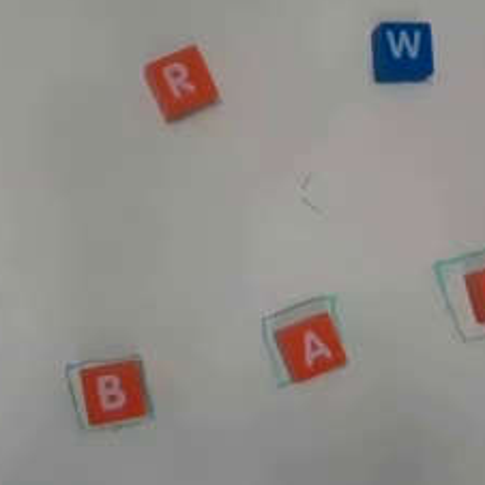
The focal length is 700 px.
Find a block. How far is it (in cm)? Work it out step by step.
Position in the image: (179, 74)
Endpoints: (153, 96), (208, 71)
Size in pixels = sqrt((208 - 153)**2 + (96 - 71)**2) = 60 px
True size ~ 3.2 cm
Depth = focal length * true size / size in pixels = 700 * 3.2 / 60 = 37.3 cm
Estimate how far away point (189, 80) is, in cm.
36.9
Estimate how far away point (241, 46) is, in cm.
38.9
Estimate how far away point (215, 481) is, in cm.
37.7
